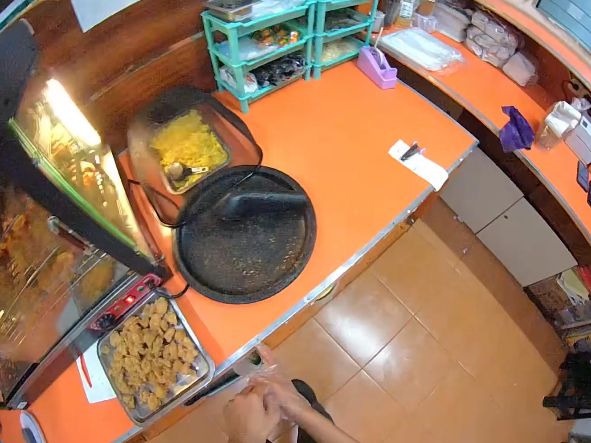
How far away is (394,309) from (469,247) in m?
0.657

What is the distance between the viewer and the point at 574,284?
3.088 ft

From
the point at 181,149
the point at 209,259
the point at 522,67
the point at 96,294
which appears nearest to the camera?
the point at 96,294

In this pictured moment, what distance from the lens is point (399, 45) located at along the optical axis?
0.890 m

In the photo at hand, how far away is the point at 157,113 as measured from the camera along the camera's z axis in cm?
77.8

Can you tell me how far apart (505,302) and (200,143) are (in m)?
1.847

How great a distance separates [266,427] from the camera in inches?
12.93

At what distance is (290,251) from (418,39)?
1054 millimetres

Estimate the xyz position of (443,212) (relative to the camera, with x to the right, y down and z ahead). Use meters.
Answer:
(0.935, -0.059, 1.556)

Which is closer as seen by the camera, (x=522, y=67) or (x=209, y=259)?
(x=209, y=259)

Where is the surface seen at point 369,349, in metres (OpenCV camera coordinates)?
(0.376, 0.673, 1.283)

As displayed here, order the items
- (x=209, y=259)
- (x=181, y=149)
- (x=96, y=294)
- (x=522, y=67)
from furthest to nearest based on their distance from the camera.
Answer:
(x=522, y=67)
(x=181, y=149)
(x=209, y=259)
(x=96, y=294)

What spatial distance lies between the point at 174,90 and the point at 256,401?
89.9 centimetres

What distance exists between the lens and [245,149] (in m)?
0.730

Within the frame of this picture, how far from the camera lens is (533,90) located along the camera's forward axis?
86.2 cm

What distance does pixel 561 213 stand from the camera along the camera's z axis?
774 millimetres

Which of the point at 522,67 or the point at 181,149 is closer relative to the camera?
the point at 181,149

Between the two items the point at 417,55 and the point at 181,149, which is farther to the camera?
the point at 417,55

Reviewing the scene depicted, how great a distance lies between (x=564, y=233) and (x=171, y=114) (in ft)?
5.727

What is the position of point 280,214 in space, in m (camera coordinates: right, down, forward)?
(-0.034, -0.017, 0.633)

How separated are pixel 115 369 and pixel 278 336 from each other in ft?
2.482

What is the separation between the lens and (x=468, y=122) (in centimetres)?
112.1

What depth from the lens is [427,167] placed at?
75.5cm
